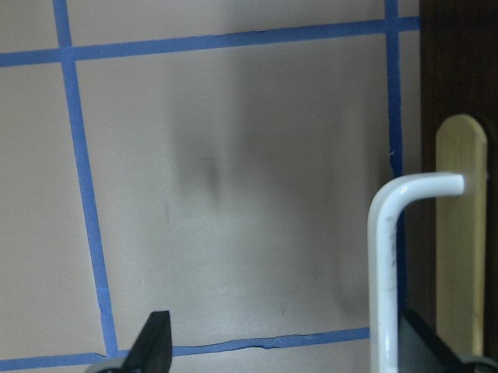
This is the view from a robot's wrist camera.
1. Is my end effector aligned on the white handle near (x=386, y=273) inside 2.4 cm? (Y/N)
N.
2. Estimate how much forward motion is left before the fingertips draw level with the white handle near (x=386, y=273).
That'd be 14 mm.
